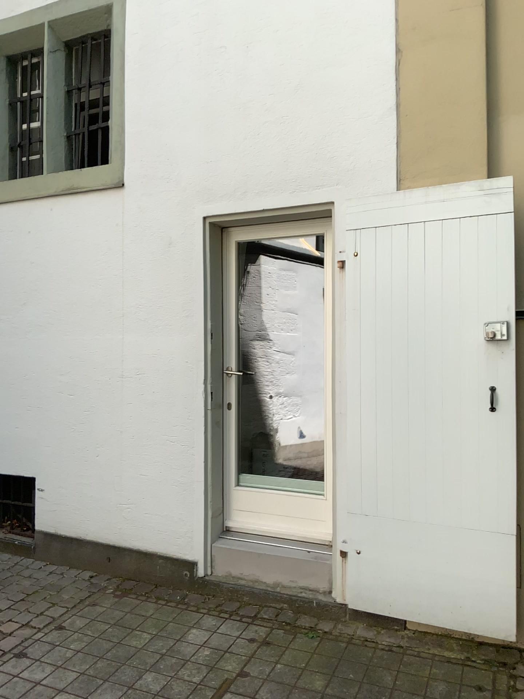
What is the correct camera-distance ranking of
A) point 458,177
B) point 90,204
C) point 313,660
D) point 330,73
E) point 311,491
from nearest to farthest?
1. point 313,660
2. point 458,177
3. point 330,73
4. point 311,491
5. point 90,204

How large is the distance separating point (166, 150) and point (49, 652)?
274cm

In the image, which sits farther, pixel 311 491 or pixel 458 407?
pixel 311 491

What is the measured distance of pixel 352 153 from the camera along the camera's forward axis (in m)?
2.98

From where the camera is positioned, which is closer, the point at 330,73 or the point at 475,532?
the point at 475,532

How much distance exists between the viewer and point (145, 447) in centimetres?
348

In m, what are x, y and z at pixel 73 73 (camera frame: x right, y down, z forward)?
(-1.31, -1.89, 4.02)

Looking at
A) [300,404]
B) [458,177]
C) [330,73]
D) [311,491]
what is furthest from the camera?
[300,404]

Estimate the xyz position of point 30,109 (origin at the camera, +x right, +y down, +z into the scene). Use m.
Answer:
(-1.68, -1.72, 4.20)

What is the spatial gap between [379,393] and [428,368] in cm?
26

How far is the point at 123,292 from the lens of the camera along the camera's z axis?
3568 millimetres

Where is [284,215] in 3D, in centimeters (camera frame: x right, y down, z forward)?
(11, -71, 315)

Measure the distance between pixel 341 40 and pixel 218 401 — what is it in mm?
2036

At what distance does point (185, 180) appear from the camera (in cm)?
340

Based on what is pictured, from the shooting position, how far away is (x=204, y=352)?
336 cm

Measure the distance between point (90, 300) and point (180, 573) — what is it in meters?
1.75

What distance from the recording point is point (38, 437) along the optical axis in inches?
150

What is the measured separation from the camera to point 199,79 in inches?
133

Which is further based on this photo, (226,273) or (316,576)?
(226,273)

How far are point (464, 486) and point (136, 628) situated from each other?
1.75 metres

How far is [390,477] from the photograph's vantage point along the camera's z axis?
2.81 metres

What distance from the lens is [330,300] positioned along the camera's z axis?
3145mm

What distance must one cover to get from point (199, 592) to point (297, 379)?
1833mm
